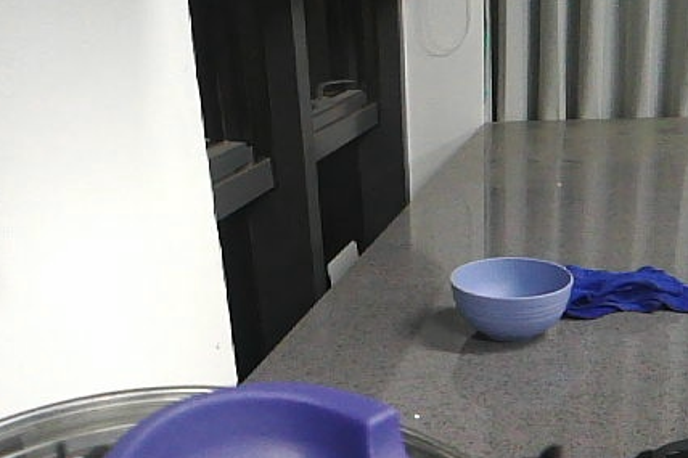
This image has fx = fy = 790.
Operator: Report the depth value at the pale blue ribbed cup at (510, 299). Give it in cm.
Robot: 90.6cm.
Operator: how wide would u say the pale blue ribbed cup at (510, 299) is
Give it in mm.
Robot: 131mm.
